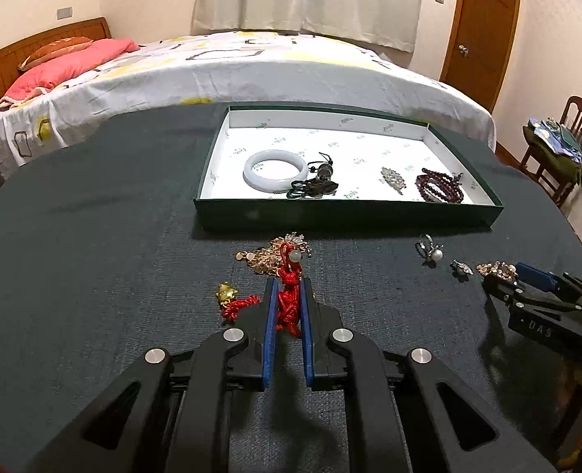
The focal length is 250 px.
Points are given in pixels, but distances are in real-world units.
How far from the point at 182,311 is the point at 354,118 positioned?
344 mm

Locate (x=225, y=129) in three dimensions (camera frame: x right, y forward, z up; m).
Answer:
(-0.087, 0.305, 0.141)

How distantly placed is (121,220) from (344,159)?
0.264 m

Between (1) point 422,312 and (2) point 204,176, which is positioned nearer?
(1) point 422,312

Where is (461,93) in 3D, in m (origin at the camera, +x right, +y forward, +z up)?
(0.569, 0.594, 0.463)

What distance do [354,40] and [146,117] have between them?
1720mm

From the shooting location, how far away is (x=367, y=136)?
354mm

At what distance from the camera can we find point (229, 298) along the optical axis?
16.3 cm

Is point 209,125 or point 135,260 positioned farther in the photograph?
point 209,125

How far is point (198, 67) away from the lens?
453 mm

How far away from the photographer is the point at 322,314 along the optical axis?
0.090m

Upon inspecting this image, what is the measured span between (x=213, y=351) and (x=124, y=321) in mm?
126

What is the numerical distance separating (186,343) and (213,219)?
0.099 m

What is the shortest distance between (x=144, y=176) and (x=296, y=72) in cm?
40.4

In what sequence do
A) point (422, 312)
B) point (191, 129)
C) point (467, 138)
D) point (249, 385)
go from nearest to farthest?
point (249, 385) < point (422, 312) < point (191, 129) < point (467, 138)

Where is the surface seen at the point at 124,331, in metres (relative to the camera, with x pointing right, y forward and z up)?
(-0.116, 0.141, -0.068)

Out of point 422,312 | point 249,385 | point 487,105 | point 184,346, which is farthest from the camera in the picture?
point 487,105

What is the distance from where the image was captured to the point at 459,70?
1.519m

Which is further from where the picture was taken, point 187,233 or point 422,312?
point 187,233

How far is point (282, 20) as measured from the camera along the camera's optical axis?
128.0cm

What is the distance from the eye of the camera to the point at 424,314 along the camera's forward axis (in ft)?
0.557

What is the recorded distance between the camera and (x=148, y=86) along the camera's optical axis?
1.497ft

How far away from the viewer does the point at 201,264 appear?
18.6cm
